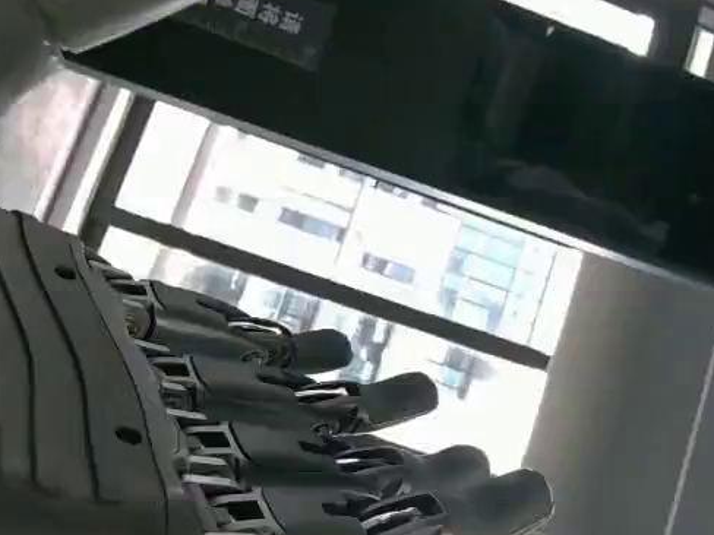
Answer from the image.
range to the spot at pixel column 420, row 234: 3.08 metres
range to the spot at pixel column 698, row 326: 2.44 metres
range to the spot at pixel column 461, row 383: 3.04 metres
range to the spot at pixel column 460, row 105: 0.45 metres
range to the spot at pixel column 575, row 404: 2.44 metres
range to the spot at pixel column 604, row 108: 0.45 metres
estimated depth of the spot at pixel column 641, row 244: 0.46 metres
